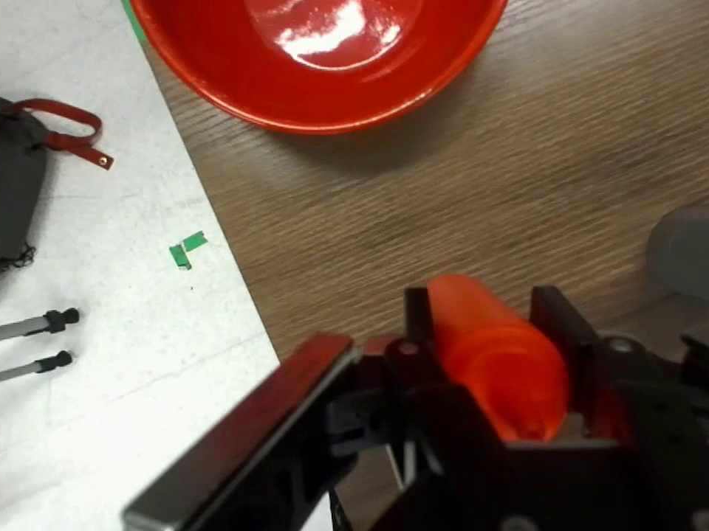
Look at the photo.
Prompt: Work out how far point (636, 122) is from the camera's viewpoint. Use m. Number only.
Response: 0.253

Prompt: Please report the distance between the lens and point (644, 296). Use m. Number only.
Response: 0.263

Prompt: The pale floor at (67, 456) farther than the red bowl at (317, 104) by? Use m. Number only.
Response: 0.833

